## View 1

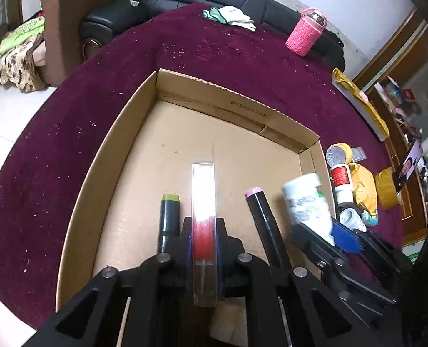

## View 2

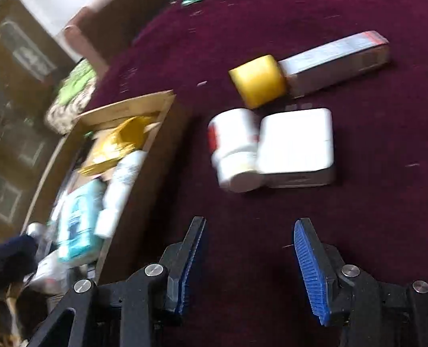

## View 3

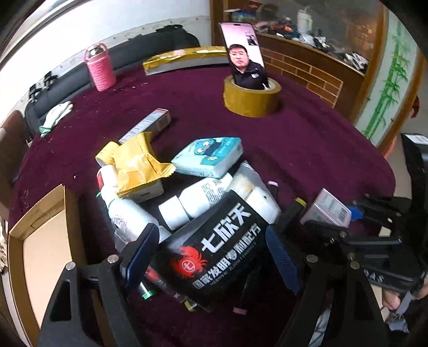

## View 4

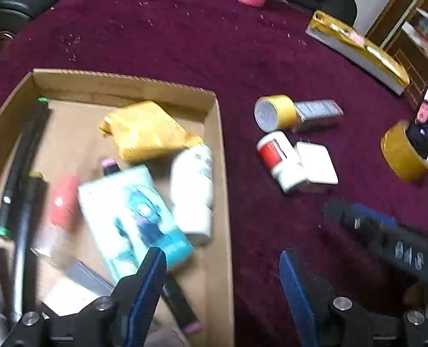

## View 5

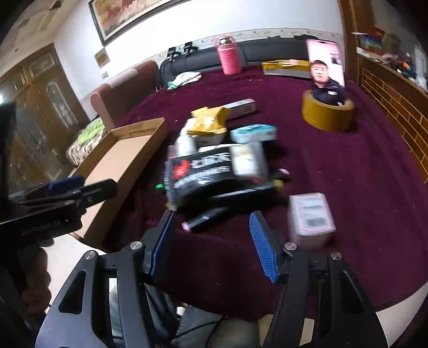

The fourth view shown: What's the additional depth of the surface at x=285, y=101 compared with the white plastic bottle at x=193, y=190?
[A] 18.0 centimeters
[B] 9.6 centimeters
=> B
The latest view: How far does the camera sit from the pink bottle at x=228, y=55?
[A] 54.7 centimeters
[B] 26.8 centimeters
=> A
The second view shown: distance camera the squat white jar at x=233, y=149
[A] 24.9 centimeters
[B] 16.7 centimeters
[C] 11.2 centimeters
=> B
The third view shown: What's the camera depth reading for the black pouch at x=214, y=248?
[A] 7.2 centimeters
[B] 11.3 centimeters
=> B
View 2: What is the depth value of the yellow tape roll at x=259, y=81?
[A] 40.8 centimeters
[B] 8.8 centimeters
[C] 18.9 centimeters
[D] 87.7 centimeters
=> C
